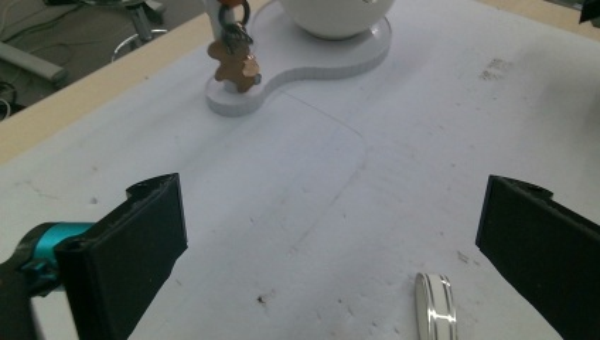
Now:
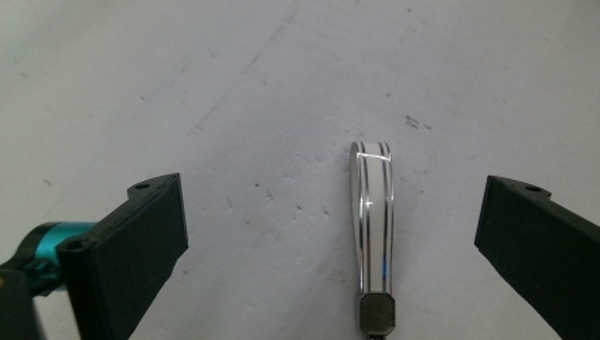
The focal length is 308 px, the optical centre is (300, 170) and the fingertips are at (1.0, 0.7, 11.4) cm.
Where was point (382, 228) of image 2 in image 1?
out of view
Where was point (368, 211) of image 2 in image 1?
[436, 324]
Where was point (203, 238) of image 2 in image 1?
out of view
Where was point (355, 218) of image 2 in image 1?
[422, 336]
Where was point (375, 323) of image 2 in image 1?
out of view
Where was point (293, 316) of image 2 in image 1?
out of view
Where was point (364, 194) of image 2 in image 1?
[431, 307]
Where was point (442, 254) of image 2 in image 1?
out of view
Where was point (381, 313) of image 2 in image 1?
out of view
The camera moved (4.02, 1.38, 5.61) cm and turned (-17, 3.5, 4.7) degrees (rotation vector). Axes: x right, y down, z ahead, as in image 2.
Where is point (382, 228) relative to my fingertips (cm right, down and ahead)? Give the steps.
Match in image 1: out of view, so can't triangulate
Estimated depth ≈ 14.2 cm
Right of the camera = (x − centre x) × depth ÷ focal length = (382 − 300) × 14.2 ÷ 308 = 3.8 cm
Down from the camera = (y − centre y) × depth ÷ focal length = (228 − 170) × 14.2 ÷ 308 = 2.7 cm
Offset = (right, down, depth) − fingertips = (3.8, 2.7, 14.2) − (1.0, 0.7, 11.4) = (2.8, 2.0, 2.8) cm
Would the fingertips close on that exact spot? no
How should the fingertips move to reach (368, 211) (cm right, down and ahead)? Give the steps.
Match in image 1: (436, 324)
Lens distortion: small
With the camera's turn undone = (436, 324) rotated by (17, -3.5, -4.7) degrees = (411, 210)
Disparity in x = 411 − 368 = 43 px
Pixels from centre = 411 − 300 = 111 px
Depth = (focal length × move right − pixels from centre × move ahead) ÷ disparity = (308 × 4.02 − 111 × 5.61) ÷ 43 = (1238.16 − 622.71) ÷ 43 = 615.45 ÷ 43 = 14.3 cm
Right of the camera = (x − centre x) × depth ÷ focal length = (368 − 300) × 14.3 ÷ 308 = 3.2 cm
Down from the camera = (y − centre y) × depth ÷ focal length = (211 − 170) × 14.3 ÷ 308 = 1.9 cm
Offset = (right, down, depth) − fingertips = (3.2, 1.9, 14.3) − (1.0, 0.7, 11.4) = (2.2, 1.2, 2.9) cm
Would the fingertips close on that exact spot? no
